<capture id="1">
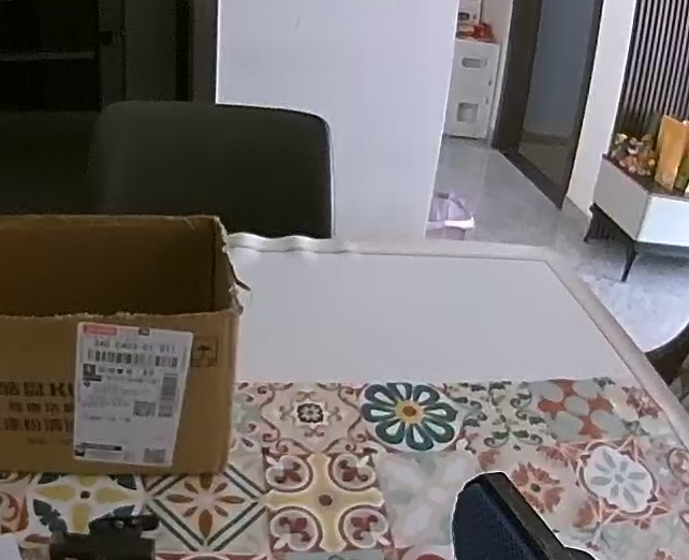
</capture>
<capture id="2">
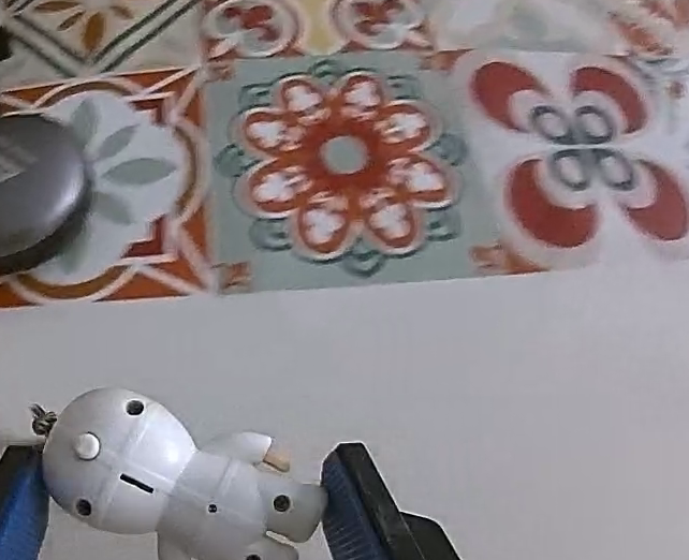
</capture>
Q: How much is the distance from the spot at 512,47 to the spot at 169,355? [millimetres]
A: Approximately 184 mm
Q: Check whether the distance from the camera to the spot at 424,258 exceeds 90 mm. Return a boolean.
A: True
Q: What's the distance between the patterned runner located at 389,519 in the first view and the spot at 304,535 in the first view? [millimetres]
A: Approximately 68 mm
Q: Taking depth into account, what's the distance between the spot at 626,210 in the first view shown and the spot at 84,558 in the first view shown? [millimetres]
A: Approximately 2629 mm
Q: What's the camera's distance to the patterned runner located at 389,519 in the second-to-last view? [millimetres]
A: Approximately 483 mm
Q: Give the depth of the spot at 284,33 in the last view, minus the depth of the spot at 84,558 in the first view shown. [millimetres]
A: -127 mm
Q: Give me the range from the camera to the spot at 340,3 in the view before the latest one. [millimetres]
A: Approximately 1518 mm
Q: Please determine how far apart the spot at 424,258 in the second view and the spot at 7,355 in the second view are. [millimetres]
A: Approximately 133 mm
